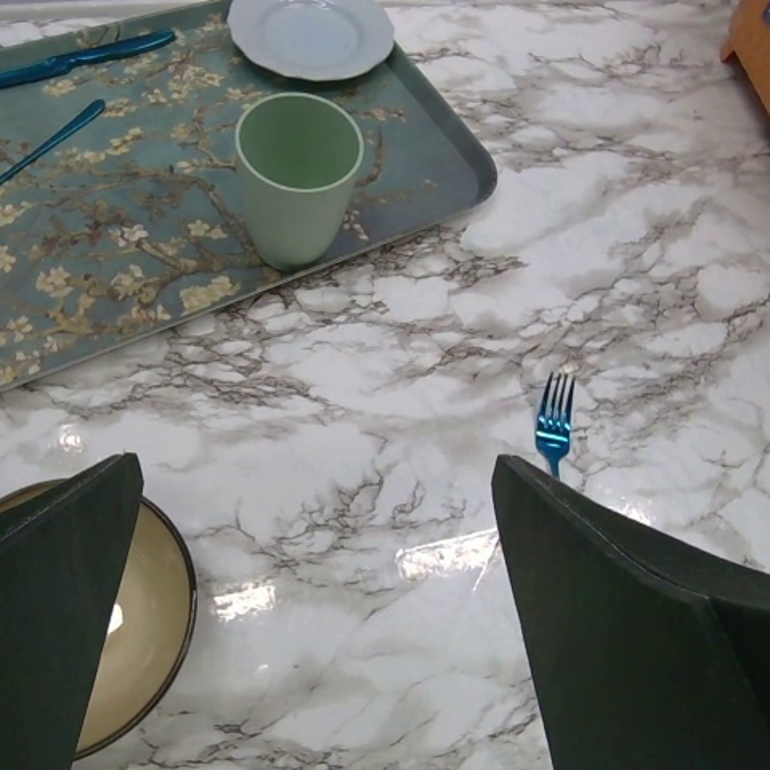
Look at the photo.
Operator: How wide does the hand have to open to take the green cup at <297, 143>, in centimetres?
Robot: 7 cm
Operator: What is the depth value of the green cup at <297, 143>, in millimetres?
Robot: 415 mm
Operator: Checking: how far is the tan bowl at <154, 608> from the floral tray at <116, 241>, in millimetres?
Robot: 264 mm
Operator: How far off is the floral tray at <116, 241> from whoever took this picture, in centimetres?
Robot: 46 cm
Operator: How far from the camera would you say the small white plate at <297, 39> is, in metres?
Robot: 0.57 m
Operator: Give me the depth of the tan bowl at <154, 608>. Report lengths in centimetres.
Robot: 35 cm
